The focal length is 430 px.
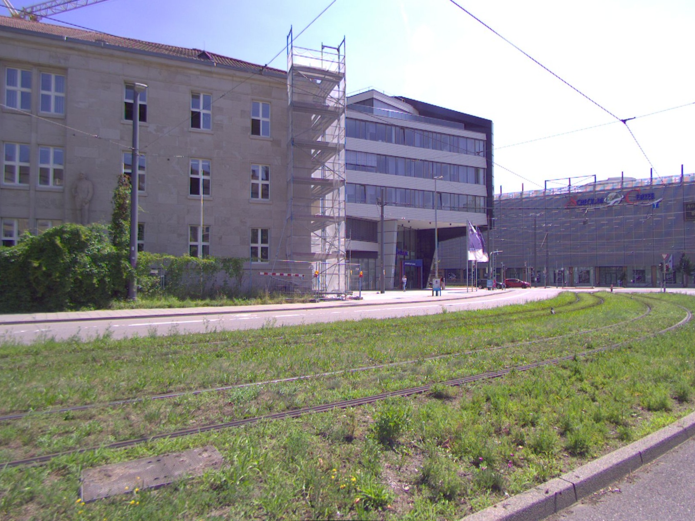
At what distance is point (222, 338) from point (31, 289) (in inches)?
436

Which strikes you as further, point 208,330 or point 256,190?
point 256,190

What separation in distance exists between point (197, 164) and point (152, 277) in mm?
7208

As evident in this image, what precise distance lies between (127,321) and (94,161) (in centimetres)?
1218

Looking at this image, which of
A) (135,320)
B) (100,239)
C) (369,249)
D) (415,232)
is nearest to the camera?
(135,320)

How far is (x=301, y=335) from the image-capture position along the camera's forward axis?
9.63 m

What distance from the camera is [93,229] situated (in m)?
17.0

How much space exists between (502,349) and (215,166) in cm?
1948

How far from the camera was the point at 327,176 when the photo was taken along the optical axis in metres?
24.0

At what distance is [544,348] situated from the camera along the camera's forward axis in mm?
8037

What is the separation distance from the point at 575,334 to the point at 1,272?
18624 millimetres

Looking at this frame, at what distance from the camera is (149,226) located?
72.0ft

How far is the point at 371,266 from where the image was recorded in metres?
53.8

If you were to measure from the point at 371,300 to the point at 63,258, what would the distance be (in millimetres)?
13667

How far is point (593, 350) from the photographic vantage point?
7.47 m

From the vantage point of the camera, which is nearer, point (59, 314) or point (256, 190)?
point (59, 314)

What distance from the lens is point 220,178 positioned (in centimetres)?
2337

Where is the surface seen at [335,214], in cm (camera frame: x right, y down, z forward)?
(-72, -250, 2406)

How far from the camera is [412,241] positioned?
206 ft

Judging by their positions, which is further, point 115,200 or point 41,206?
point 41,206

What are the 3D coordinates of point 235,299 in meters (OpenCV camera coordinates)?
(-5.08, 1.71, 19.21)

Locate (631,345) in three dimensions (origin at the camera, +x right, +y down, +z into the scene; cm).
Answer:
(558, 160, 848)

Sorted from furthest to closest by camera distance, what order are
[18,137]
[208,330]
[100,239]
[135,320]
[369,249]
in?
[369,249] > [18,137] > [100,239] > [135,320] > [208,330]
